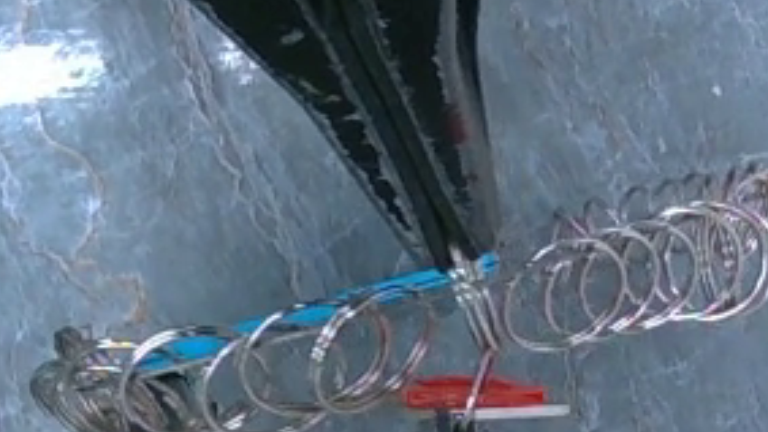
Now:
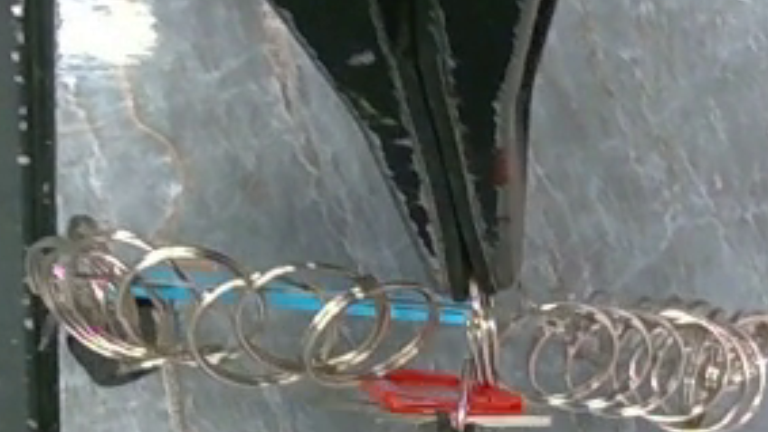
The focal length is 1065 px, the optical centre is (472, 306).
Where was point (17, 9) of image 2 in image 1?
out of view
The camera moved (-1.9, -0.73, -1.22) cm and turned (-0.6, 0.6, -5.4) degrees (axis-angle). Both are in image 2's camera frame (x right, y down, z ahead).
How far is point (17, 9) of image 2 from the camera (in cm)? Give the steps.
In image 1: out of view, so can't triangulate
Depth by eye ≈ 28.5 cm
